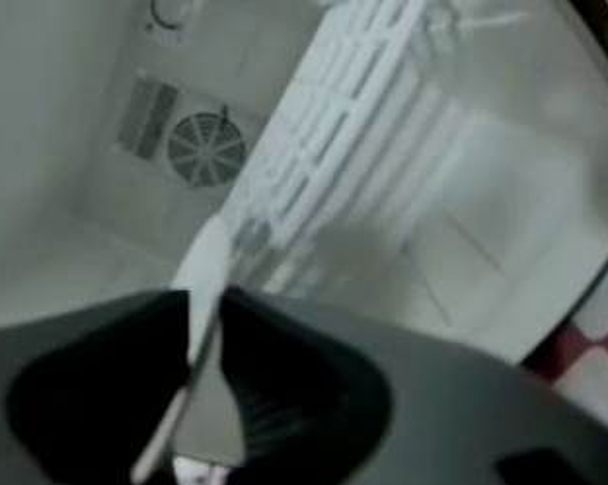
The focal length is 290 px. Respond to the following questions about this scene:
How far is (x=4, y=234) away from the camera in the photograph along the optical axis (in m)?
0.175

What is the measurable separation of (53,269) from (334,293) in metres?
0.345

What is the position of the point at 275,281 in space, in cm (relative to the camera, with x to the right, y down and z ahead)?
(-3.5, 5.1, 40.1)

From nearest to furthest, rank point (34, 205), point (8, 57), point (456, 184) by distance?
point (8, 57)
point (34, 205)
point (456, 184)

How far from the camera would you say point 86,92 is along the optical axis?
0.630 feet

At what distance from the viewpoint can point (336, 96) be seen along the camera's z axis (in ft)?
0.477

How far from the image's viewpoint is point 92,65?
177 mm

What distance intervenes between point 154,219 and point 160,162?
0.076 m

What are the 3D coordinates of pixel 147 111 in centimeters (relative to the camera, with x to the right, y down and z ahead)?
(-15.6, -13.0, 24.8)

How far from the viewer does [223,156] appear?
0.933ft

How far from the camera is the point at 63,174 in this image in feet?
0.760

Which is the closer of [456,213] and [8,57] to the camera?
[8,57]

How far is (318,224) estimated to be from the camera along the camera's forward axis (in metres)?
0.363

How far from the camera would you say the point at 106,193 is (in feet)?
0.959

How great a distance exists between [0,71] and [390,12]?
0.216m

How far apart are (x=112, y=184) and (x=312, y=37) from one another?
27.4cm

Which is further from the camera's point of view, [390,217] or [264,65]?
[390,217]
